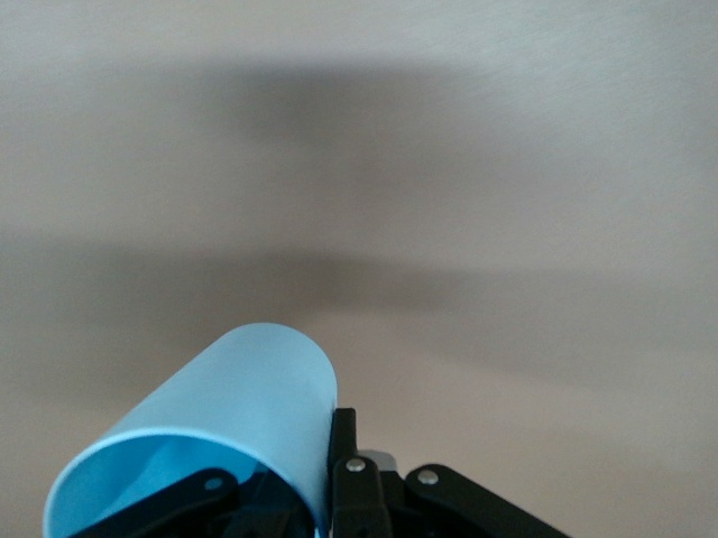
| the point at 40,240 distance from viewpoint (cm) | 27 |
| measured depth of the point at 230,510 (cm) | 11 |
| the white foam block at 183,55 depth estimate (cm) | not in the image |
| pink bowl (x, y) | no pink bowl visible |
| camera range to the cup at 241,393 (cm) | 12 |
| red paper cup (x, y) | red paper cup not found |
